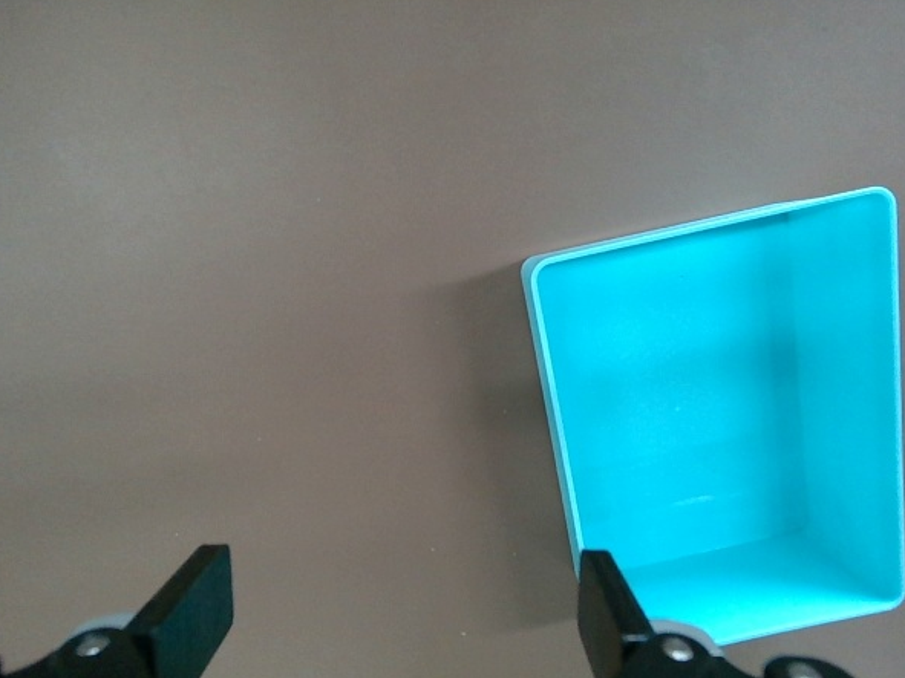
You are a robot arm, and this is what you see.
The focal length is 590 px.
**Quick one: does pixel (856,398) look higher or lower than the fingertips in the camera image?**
In the camera image, pixel (856,398) appears higher than the fingertips.

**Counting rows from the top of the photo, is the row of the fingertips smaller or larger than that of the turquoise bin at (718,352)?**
The row number is larger for the fingertips.

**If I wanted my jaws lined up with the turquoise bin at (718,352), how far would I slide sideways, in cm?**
The TCP must translate sideways to align with the turquoise bin at (718,352), by 24.4 centimetres right.

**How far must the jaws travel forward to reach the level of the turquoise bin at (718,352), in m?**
Depth-wise, along the approach, the turquoise bin at (718,352) lies in front of the fingers by 0.342 metres.

